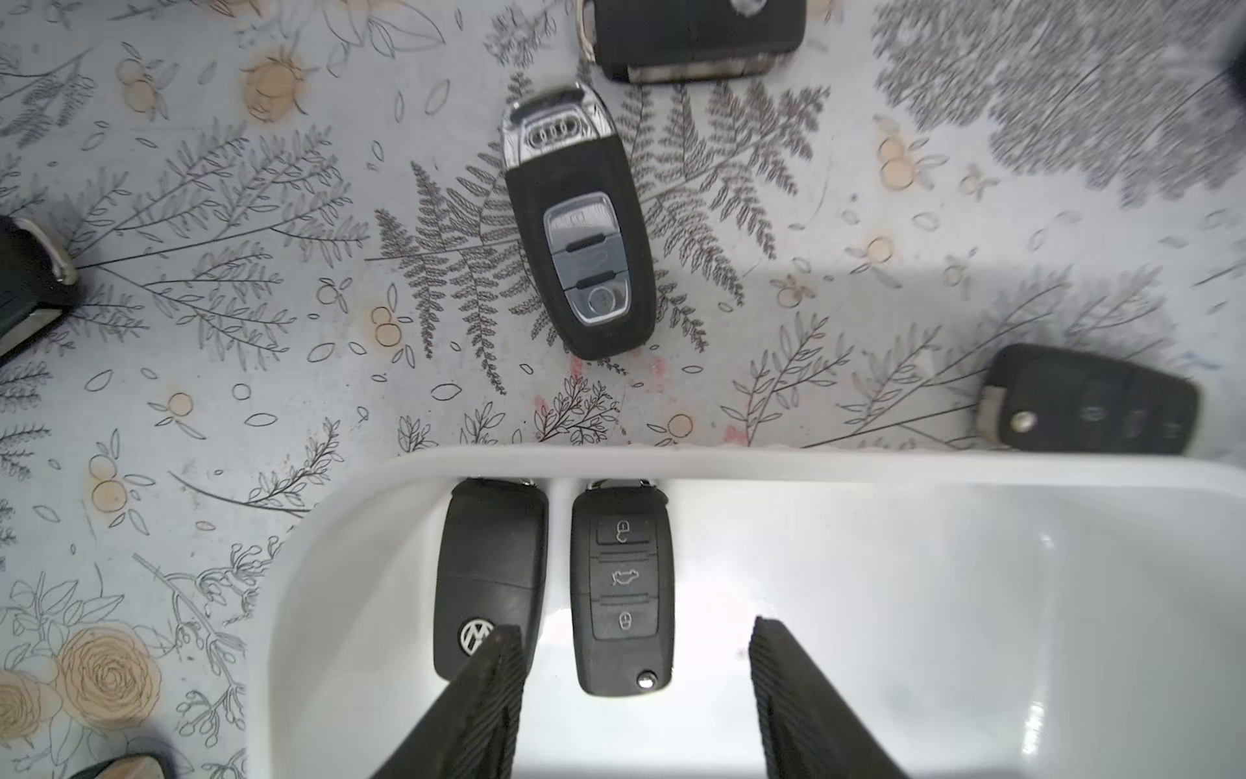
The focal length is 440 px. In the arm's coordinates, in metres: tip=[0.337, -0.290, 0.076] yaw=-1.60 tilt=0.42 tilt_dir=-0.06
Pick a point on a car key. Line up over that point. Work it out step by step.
Car key: at (622, 580)
Where the gripper would land: (629, 555)
Error right in the image ≈ -0.003 m
Error up in the image ≈ -0.007 m
Image right, in the arm's axes = (cos(yaw), sin(yaw)) = (cos(-1.60), sin(-1.60)) = (-0.029, -1.000)
Image up, in the arm's axes = (-sin(yaw), cos(yaw)) = (1.000, -0.029)
Move = error right * image right + error up * image up = -0.003 * (-0.029, -1.000) + (-0.007) * (1.000, -0.029) = (-0.007, 0.003) m
New position = tip + move = (0.337, -0.290) + (-0.007, 0.003) = (0.330, -0.287) m
Distance to move = sqrt((-0.007)^2 + 0.003^2) = 0.008 m
Lined up before the move (within 0.02 m)? 0.008 < 0.02, so yes
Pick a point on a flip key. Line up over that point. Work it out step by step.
Flip key: at (694, 34)
Where the gripper would land: (629, 555)
Error right in the image ≈ 0.020 m
Error up in the image ≈ 0.149 m
Image right, in the arm's axes = (cos(yaw), sin(yaw)) = (cos(-1.60), sin(-1.60)) = (-0.029, -1.000)
Image up, in the arm's axes = (-sin(yaw), cos(yaw)) = (1.000, -0.029)
Move = error right * image right + error up * image up = 0.020 * (-0.029, -1.000) + 0.149 * (1.000, -0.029) = (0.148, -0.024) m
New position = tip + move = (0.337, -0.290) + (0.148, -0.024) = (0.485, -0.314) m
Distance to move = sqrt(0.148^2 + (-0.024)^2) = 0.150 m
Lined up before the move (within 0.02 m)? 0.150 >= 0.02, so no
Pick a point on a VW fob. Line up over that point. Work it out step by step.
VW fob: at (488, 574)
Where the gripper would land: (629, 555)
Error right in the image ≈ -0.046 m
Error up in the image ≈ -0.005 m
Image right, in the arm's axes = (cos(yaw), sin(yaw)) = (cos(-1.60), sin(-1.60)) = (-0.029, -1.000)
Image up, in the arm's axes = (-sin(yaw), cos(yaw)) = (1.000, -0.029)
Move = error right * image right + error up * image up = -0.046 * (-0.029, -1.000) + (-0.005) * (1.000, -0.029) = (-0.004, 0.046) m
New position = tip + move = (0.337, -0.290) + (-0.004, 0.046) = (0.333, -0.244) m
Distance to move = sqrt((-0.004)^2 + 0.046^2) = 0.046 m
Lined up before the move (within 0.02 m)? 0.046 >= 0.02, so no
